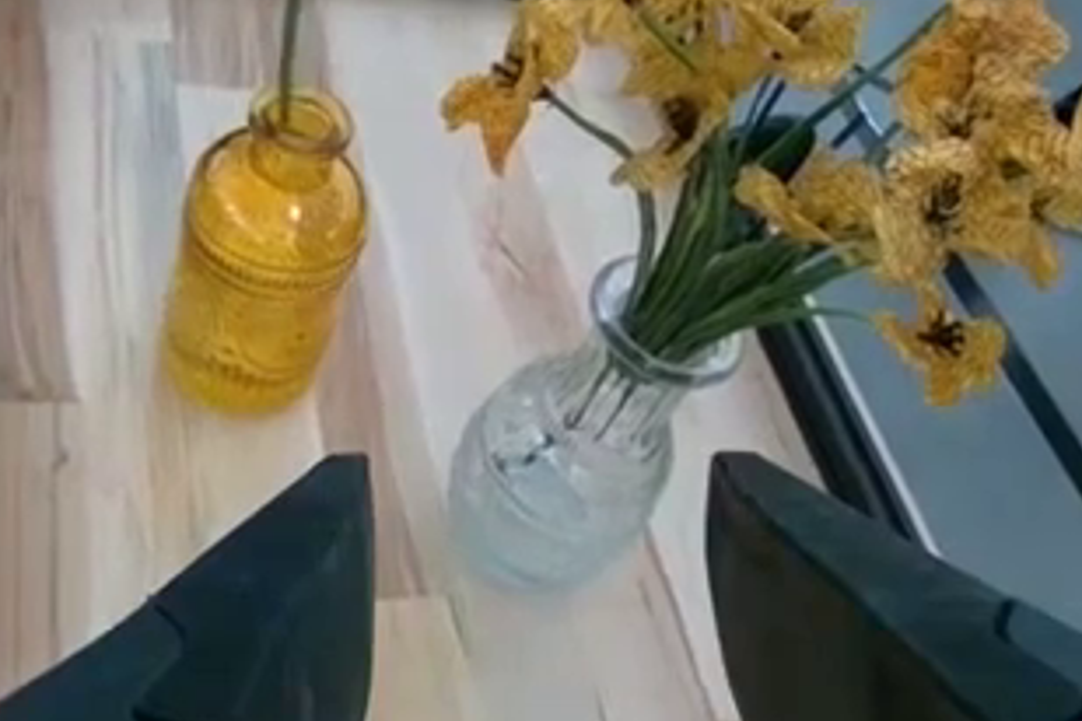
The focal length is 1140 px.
**Question:** Does the amber vase stretch wider than 0.1 metres?
**Answer:** no

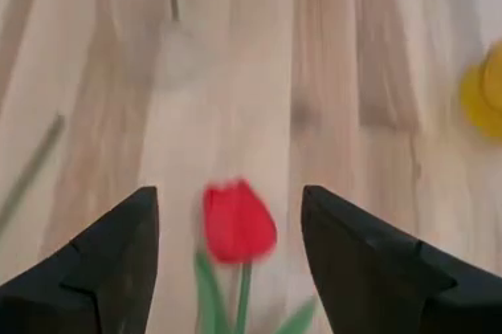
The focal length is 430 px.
**Question:** Does the red tulip stretch wider than 0.07 metres?
**Answer:** no

